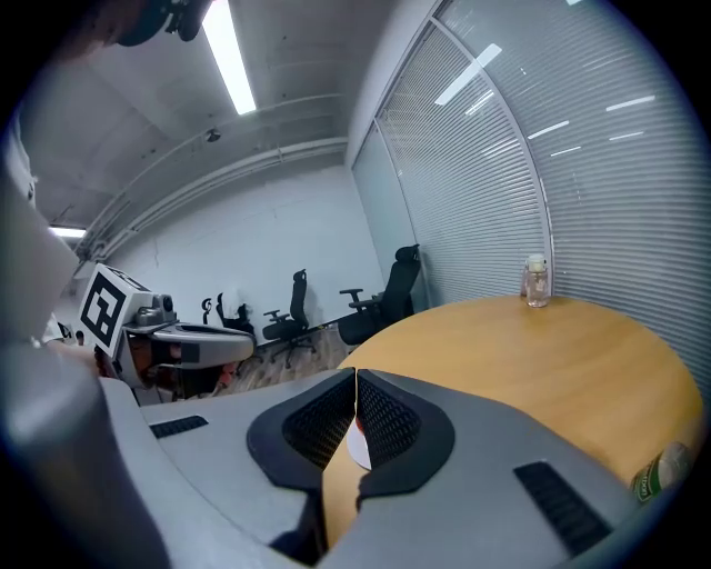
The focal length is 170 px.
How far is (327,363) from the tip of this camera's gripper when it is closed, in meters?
1.872

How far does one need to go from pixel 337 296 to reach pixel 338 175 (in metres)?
1.994

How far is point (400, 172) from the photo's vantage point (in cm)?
135.6

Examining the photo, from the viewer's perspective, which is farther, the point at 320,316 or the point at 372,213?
the point at 320,316

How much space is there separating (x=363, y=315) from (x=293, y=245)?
1607mm

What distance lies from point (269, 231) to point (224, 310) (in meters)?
1.430

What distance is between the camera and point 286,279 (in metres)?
2.506

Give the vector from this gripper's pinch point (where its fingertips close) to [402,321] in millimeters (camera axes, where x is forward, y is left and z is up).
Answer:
(591, -203, -99)

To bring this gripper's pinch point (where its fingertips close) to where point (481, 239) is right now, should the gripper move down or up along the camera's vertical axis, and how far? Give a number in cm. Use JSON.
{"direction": "up", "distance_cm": 33.6}

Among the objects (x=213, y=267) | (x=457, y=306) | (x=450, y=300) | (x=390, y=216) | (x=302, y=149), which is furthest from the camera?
(x=213, y=267)

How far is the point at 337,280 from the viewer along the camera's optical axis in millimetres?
2647

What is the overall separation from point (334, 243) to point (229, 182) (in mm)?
2127

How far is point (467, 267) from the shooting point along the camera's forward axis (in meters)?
1.041

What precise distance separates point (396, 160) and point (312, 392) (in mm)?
1800

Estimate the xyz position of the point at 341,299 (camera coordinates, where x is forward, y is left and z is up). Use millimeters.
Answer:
(2707, 249, -215)

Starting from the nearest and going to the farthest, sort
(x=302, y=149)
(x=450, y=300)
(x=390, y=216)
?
1. (x=450, y=300)
2. (x=390, y=216)
3. (x=302, y=149)

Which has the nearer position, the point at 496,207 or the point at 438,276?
the point at 496,207

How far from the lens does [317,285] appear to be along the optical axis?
8.555ft

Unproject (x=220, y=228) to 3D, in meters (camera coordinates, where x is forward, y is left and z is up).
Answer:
(2.213, 2.220, 0.944)

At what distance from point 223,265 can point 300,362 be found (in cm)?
197.1

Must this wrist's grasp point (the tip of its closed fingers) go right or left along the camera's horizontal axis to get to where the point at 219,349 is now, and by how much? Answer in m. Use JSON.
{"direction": "left", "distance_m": 0.120}

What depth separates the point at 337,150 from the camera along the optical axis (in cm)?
217.6

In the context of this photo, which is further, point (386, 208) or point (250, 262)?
point (250, 262)

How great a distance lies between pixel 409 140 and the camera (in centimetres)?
107.1

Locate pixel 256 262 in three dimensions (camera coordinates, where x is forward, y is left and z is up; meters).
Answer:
(2.387, 1.578, 0.368)

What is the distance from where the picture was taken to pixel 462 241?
1010 millimetres

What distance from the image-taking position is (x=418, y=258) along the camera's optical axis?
1.523 m
